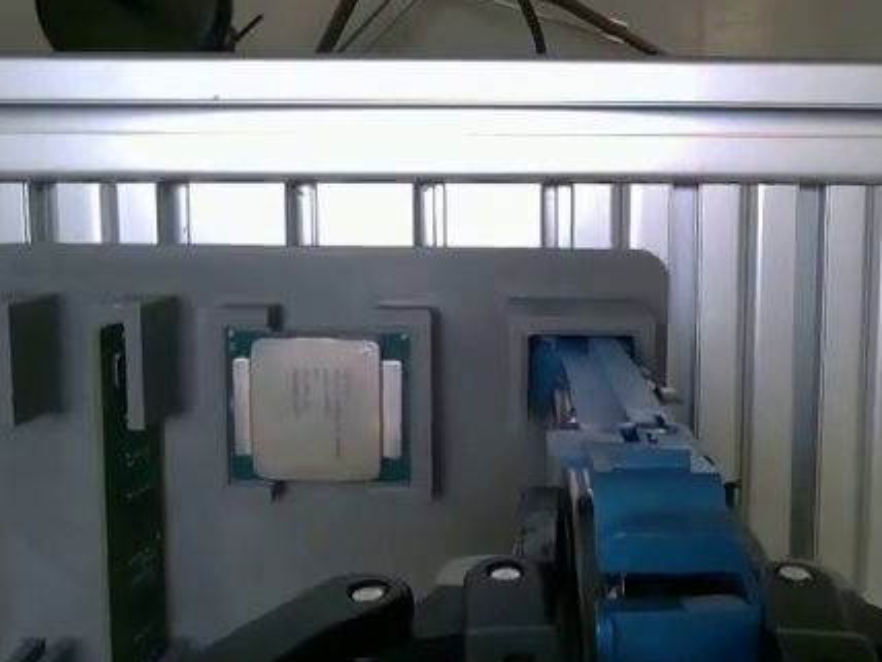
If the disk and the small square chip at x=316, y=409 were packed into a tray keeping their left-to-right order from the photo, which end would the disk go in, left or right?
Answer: right
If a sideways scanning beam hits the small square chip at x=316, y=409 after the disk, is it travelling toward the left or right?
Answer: left
